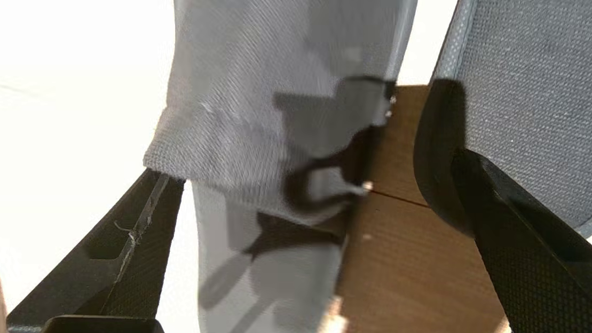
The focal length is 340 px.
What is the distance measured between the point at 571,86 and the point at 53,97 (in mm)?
260

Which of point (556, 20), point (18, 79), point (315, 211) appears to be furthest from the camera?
point (18, 79)

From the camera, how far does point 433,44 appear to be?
13.6 cm

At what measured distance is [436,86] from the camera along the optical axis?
0.137m

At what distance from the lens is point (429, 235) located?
0.169m

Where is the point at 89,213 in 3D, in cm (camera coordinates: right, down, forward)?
(-13.7, 3.1, 22.7)

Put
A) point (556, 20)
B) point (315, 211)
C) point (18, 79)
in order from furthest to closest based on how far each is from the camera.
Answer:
point (18, 79)
point (315, 211)
point (556, 20)

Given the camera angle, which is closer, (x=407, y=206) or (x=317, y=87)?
(x=317, y=87)

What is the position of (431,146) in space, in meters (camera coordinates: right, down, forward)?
(0.056, -0.008, 0.142)

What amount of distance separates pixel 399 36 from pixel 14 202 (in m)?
0.275

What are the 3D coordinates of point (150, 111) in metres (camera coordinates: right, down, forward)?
(-0.080, -0.030, 0.189)

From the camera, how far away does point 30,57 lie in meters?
0.199

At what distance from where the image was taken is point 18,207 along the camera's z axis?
243 mm

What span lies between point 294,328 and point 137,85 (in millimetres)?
169

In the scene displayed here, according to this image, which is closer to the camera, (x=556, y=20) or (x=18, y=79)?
(x=556, y=20)

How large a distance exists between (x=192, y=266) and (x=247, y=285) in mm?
38

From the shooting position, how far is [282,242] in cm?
19.4

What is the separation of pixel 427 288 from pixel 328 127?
104mm

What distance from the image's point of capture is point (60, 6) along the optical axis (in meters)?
0.183

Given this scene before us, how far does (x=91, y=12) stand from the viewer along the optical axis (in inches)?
7.04

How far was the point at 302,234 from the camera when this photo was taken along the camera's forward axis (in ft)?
0.616

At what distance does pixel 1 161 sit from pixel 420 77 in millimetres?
271

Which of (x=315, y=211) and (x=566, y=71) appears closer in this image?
(x=566, y=71)
